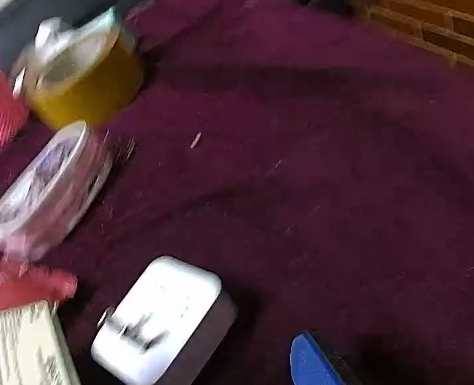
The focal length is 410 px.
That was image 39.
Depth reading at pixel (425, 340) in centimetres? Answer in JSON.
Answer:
{"value_cm": 12.9}
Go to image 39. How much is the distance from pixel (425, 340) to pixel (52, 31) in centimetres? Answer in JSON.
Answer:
{"value_cm": 52.3}
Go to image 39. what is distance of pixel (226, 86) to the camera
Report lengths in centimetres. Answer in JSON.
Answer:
{"value_cm": 29.0}
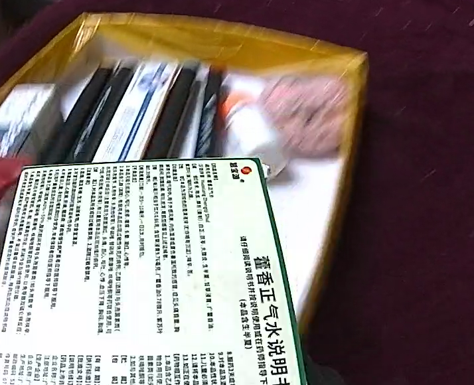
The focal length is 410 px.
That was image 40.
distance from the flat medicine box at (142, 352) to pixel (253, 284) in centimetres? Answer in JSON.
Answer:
{"value_cm": 2.9}
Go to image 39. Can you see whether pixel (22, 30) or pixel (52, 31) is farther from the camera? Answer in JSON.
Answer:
{"value": "pixel (22, 30)"}
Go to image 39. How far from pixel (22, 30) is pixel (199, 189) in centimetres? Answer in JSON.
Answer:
{"value_cm": 129.6}
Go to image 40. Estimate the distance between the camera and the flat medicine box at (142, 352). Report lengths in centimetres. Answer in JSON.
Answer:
{"value_cm": 7.6}
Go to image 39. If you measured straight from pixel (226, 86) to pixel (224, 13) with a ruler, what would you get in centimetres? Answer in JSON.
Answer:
{"value_cm": 13.6}
